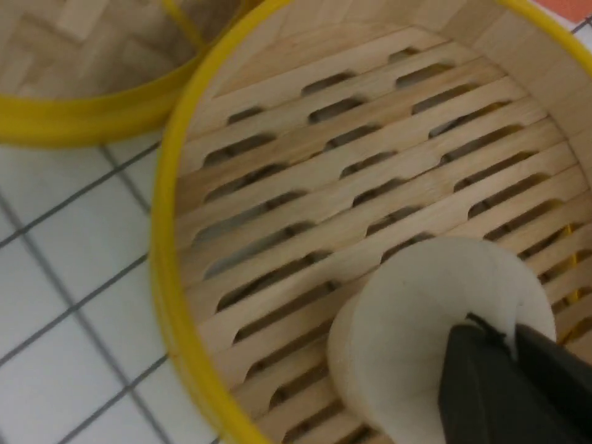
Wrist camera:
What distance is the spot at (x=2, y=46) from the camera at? approximately 0.231 metres
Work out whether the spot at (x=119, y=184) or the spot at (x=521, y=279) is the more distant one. the spot at (x=119, y=184)
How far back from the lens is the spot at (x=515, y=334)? approximately 0.111 metres
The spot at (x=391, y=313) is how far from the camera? approximately 0.117 metres
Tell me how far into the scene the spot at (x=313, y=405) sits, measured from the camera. approximately 0.201 metres
